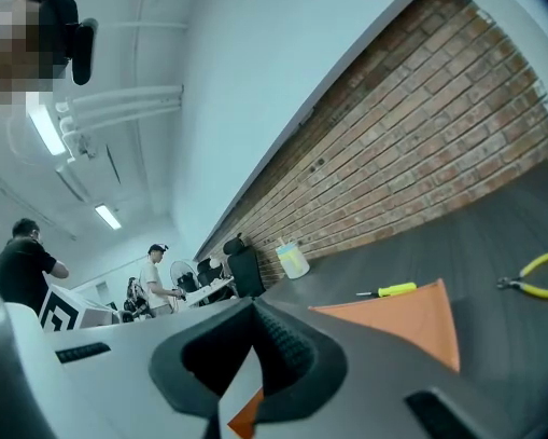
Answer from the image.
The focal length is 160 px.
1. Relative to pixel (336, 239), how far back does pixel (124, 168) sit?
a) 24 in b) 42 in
b)
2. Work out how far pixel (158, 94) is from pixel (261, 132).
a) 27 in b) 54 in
b)
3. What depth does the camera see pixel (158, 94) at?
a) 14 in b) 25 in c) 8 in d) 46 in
d)
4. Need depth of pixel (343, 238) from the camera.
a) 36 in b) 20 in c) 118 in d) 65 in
a)
